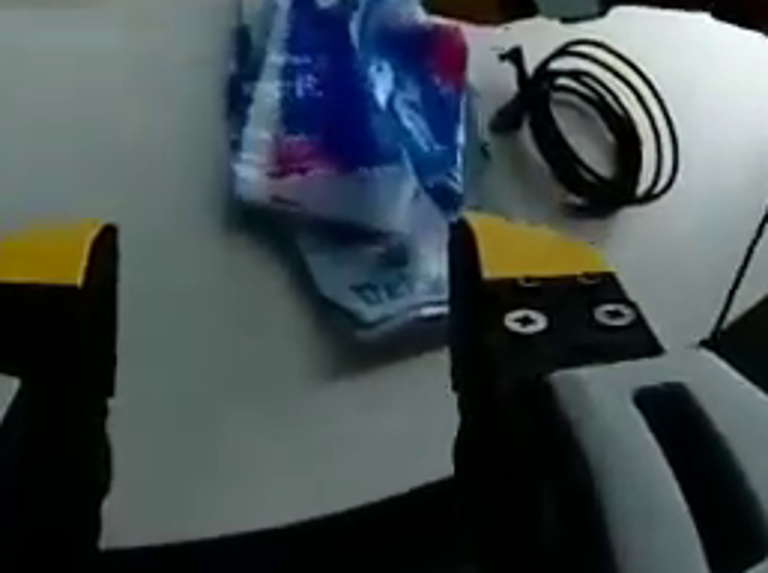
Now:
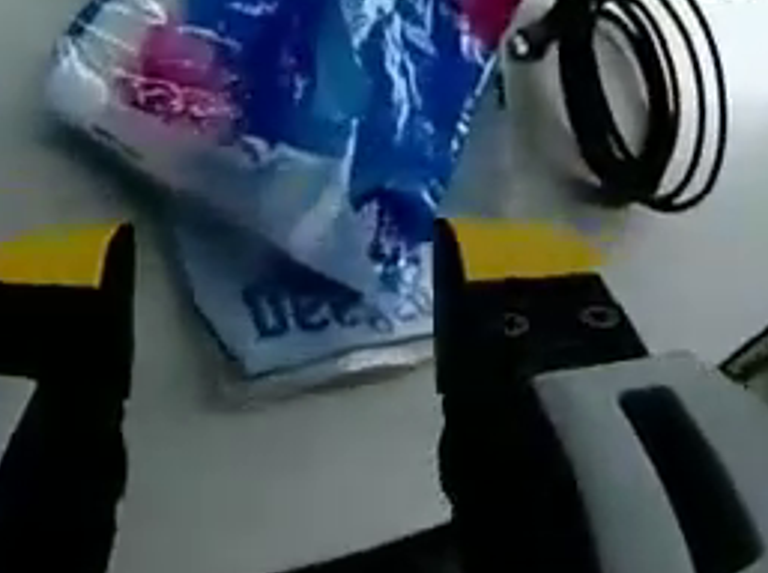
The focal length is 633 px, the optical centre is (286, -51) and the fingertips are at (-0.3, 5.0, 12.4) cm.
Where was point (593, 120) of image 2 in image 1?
[564, 158]
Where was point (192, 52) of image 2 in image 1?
[297, 147]
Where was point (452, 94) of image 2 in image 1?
[447, 125]
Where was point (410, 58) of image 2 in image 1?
[414, 111]
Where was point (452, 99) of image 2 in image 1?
[448, 128]
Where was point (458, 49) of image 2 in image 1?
[440, 97]
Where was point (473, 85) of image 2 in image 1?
[458, 115]
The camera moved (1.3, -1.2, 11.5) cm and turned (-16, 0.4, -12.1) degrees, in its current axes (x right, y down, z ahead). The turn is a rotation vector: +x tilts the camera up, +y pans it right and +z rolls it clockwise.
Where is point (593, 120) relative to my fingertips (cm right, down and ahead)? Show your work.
In image 1: (564, 158)
Lens distortion: too large to triangulate
Depth ≈ 21.7 cm
Right of the camera ≈ 11.8 cm
Down from the camera ≈ 6.6 cm
From the fingertips = (right, down, depth) - fingertips = (11.8, 6.6, 21.7) - (-0.3, 5.0, 12.4) = (12.1, 1.6, 9.3) cm
Between the fingers? no
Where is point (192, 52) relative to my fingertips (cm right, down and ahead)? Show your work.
In image 1: (297, 147)
Lens distortion: too large to triangulate
Depth ≈ 15.1 cm
Right of the camera = (x - centre x) × depth / focal length = (192 - 286) × 15.1 / 633 = -2.2 cm
Down from the camera = (y - centre y) × depth / focal length = (52 - (-51)) × 15.1 / 633 = 2.5 cm
From the fingertips = (right, down, depth) - fingertips = (-2.2, 2.5, 15.1) - (-0.3, 5.0, 12.4) = (-1.9, -2.5, 2.7) cm
Between the fingers? no
